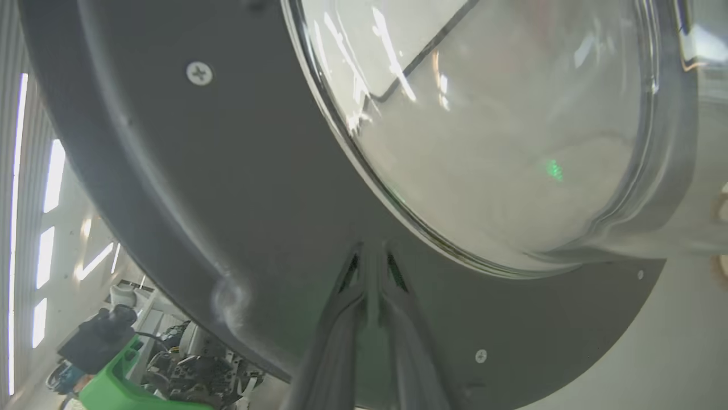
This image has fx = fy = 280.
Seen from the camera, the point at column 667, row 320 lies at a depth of 39 centimetres.
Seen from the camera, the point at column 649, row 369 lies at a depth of 38 centimetres.
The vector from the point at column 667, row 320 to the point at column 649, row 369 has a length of 8 centimetres.
